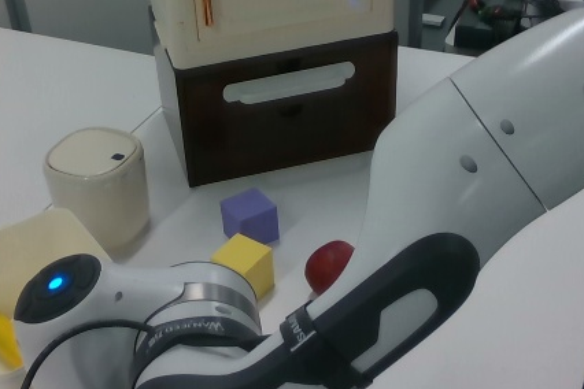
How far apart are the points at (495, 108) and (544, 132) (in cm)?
3.2
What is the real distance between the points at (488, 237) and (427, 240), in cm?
4.7
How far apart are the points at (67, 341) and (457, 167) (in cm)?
28.5
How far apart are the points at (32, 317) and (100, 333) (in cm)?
4.9
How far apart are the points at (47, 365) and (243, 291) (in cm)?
15.0
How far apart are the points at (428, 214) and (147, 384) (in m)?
0.213
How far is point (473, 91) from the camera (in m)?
0.525
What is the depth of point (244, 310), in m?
0.604
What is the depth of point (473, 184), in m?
0.510
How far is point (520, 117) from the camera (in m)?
0.506
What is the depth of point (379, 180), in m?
0.539
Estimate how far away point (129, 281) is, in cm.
59.9
